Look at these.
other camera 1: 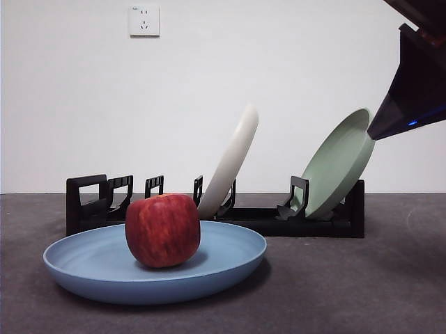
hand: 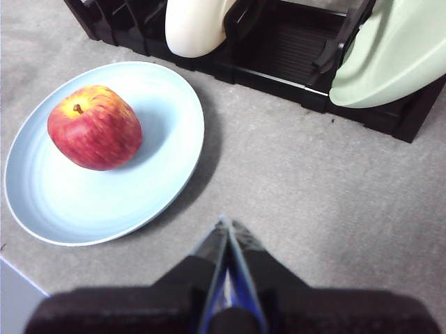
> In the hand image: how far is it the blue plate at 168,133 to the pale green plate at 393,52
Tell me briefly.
About 21.6 cm, straight-line.
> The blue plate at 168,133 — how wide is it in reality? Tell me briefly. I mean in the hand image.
My estimate is 19.5 cm.
